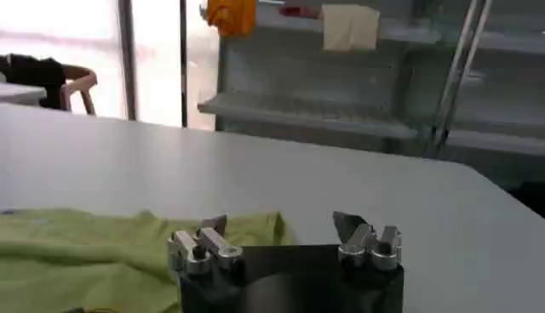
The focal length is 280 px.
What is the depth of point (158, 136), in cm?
58.2
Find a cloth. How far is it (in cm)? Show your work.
Pixel: (351, 19)
Edge pixels: (324, 28), (378, 28)
Size in pixels = 378 - 324 = 54 px
Real size: about 19.5 cm
Distance from the camera = focal length * real size / size in pixels = 280 * 19.5 / 54 = 101.1 cm
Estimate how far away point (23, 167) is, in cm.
39.9
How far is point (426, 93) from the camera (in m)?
1.335
